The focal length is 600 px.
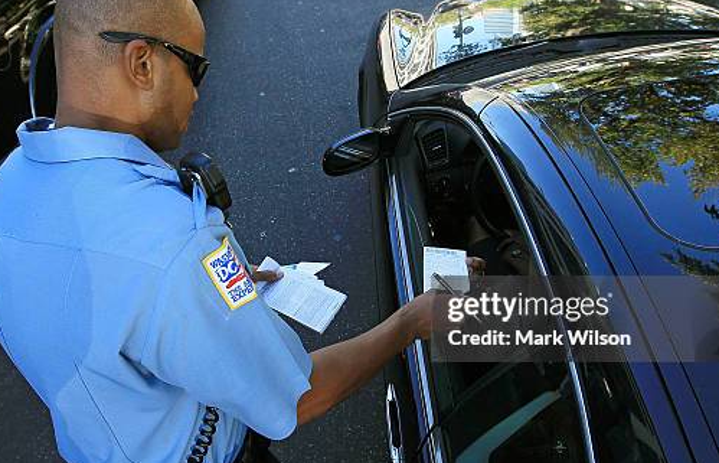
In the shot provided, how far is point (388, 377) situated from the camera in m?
1.96

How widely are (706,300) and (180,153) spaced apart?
138 inches

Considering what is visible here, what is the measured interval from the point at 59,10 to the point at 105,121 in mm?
261

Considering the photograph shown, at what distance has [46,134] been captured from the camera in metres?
1.12

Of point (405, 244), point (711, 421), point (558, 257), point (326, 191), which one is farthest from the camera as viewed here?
point (326, 191)

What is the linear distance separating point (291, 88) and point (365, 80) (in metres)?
1.22

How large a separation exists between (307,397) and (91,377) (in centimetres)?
45

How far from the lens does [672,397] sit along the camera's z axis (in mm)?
996

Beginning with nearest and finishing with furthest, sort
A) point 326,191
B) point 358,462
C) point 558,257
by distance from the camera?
point 558,257
point 358,462
point 326,191

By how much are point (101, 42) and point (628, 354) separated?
113 centimetres

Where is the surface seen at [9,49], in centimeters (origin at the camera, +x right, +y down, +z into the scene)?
(-181, -94, 309)

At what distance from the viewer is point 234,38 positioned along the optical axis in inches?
196

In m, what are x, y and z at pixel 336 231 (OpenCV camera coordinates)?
(-0.13, 0.00, 3.35)

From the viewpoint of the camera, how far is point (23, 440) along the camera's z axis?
254 cm

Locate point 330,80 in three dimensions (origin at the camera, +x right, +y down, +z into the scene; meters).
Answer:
(-0.21, -1.12, 4.44)

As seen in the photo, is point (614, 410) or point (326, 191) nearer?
point (614, 410)

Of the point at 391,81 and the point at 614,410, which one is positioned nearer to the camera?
the point at 614,410

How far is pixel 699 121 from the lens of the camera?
1.46 metres

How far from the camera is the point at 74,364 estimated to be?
3.51ft

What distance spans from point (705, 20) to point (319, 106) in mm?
2361

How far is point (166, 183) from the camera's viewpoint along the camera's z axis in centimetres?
116

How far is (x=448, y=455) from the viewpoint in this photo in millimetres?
1495

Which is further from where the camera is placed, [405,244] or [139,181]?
[405,244]
